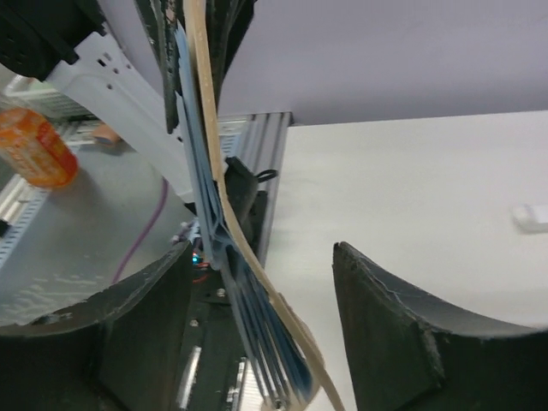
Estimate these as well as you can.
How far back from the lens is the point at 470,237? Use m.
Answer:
0.495 m
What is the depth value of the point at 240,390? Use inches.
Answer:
16.8 in
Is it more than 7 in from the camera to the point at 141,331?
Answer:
Nope
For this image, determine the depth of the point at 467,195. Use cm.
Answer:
53.6 cm
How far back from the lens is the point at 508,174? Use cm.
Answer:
54.6 cm
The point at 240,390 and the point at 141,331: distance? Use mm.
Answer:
391 mm
